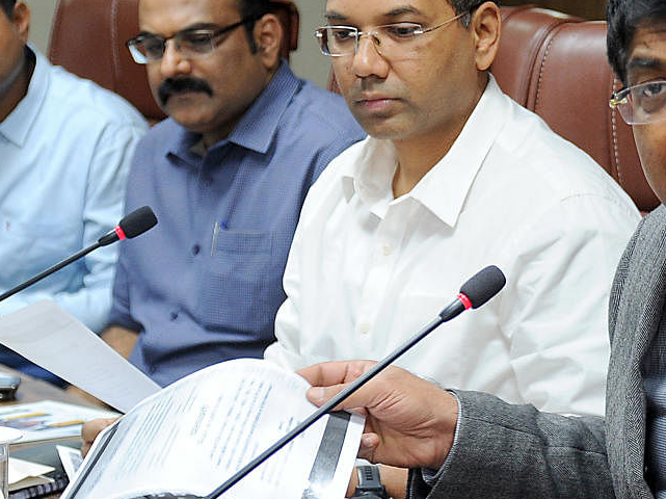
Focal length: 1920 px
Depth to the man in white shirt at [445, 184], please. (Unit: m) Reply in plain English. It's roughly 1.78 metres from the lens.
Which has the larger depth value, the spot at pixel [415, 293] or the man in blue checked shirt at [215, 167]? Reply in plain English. It's the man in blue checked shirt at [215, 167].
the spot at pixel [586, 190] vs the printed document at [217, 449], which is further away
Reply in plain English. the spot at pixel [586, 190]
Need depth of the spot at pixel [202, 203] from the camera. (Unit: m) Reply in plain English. That's 2.15 metres.
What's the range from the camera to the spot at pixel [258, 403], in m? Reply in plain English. It's about 1.45 metres away.
